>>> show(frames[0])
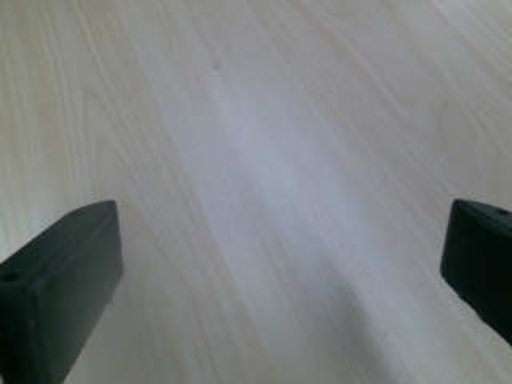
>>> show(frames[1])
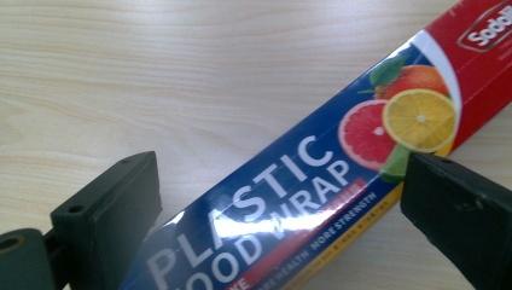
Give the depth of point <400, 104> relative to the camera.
4.5 in

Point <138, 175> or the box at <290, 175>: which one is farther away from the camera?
the box at <290, 175>

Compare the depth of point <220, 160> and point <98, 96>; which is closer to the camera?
point <220, 160>

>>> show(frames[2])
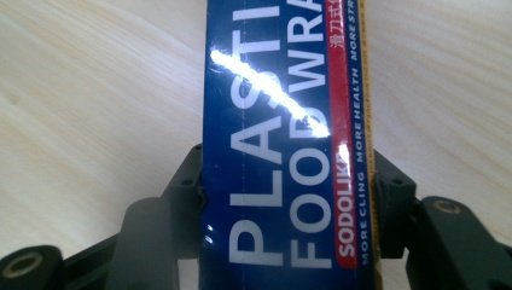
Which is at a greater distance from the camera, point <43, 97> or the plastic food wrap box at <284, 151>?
point <43, 97>

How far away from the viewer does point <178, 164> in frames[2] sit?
5.6 in

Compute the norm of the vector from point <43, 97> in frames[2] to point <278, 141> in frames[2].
6.1 in

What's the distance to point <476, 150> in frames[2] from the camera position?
5.4 in

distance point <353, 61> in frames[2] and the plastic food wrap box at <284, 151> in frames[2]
1.3 in

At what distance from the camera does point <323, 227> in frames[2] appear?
2.7 in

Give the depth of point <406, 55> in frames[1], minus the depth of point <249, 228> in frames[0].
-1.9 in

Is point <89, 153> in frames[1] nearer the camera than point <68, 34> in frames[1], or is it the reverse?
point <89, 153> in frames[1]

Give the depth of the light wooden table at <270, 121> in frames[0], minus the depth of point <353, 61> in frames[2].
4.7 in

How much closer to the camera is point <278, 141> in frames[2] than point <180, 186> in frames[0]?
4.3 in

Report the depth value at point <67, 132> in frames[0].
7.9 in

